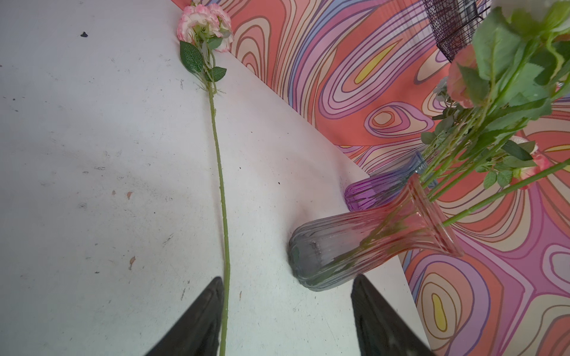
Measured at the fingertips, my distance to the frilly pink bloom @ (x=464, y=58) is 29.4 cm.
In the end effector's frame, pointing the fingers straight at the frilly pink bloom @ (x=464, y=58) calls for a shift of 20.2 cm right and 9.7 cm up.
